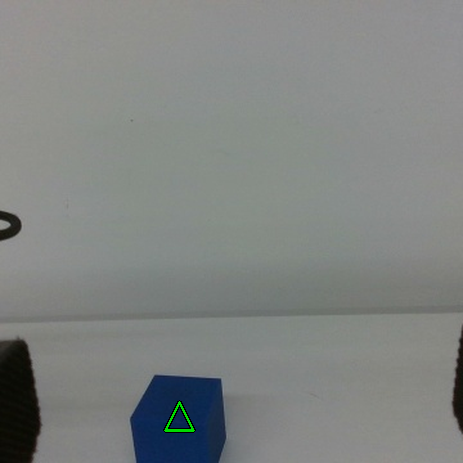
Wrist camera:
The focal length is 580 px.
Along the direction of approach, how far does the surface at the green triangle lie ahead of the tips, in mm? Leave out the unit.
215
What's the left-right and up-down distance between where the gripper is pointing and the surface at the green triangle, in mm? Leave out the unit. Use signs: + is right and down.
(-36, 170)
